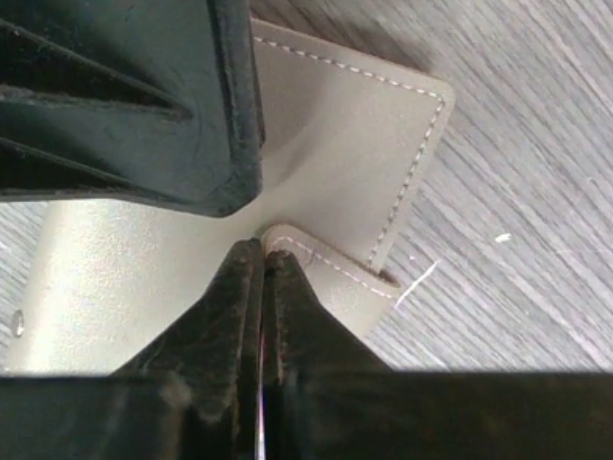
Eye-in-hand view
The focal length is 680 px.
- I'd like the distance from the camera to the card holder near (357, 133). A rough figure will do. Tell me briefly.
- Its depth is about 14 centimeters.
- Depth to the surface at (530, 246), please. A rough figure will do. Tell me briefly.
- Around 18 centimeters.
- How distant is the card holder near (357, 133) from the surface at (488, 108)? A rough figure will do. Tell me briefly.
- Around 4 centimeters.
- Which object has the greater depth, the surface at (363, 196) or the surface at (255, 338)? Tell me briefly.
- The surface at (363, 196) is further.
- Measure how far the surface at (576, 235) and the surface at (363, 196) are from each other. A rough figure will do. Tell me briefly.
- Around 7 centimeters, point to point.
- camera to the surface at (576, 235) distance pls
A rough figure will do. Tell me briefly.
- Roughly 18 centimeters from the viewpoint.
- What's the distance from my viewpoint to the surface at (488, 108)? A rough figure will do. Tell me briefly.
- Approximately 16 centimeters.
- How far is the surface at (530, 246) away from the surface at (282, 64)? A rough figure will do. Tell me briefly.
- Roughly 9 centimeters.
